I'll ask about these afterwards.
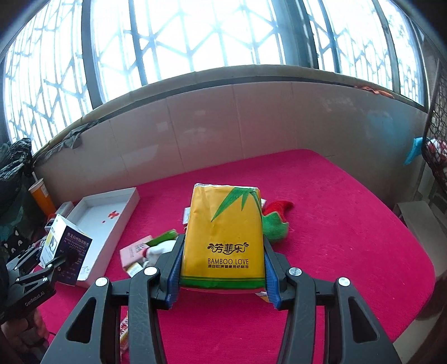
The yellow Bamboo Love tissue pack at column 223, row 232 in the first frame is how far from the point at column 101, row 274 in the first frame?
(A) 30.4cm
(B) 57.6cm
A
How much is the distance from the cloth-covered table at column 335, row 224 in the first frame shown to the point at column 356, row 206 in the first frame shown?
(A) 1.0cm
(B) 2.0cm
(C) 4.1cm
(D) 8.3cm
D
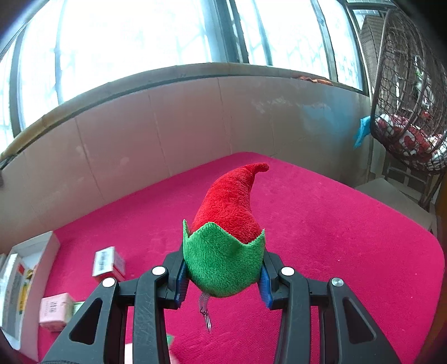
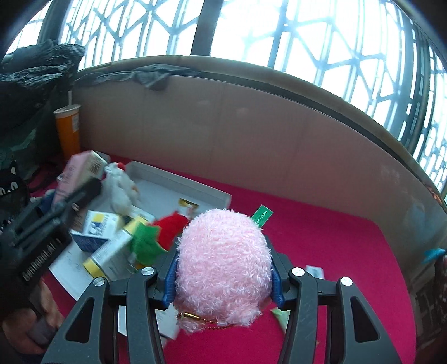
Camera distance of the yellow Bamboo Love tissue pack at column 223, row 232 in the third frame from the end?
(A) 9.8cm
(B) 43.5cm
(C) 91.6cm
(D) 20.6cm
A
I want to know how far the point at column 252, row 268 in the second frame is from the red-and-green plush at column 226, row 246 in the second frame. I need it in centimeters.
1.8cm.
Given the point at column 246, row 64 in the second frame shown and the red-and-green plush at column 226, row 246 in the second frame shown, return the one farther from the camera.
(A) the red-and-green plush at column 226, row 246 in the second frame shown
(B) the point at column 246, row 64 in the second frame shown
B
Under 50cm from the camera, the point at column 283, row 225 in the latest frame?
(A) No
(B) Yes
B
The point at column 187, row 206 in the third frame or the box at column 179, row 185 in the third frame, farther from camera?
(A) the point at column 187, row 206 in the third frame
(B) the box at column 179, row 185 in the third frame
B
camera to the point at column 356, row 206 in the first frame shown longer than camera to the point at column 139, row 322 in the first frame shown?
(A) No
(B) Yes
B
